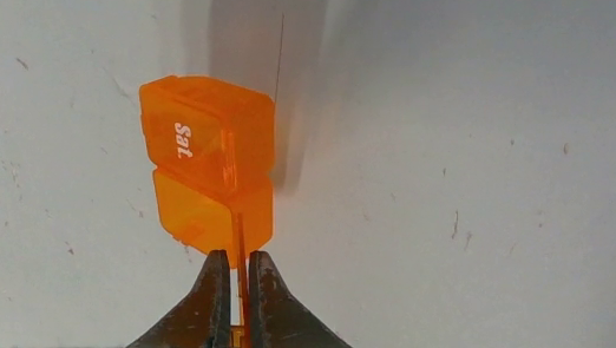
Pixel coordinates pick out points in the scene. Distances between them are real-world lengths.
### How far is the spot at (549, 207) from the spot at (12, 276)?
24.9 centimetres.

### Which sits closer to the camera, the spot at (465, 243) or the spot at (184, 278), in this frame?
The spot at (465, 243).

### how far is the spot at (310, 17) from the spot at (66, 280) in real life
17.2 centimetres.

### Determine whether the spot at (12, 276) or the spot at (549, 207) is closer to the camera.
The spot at (549, 207).

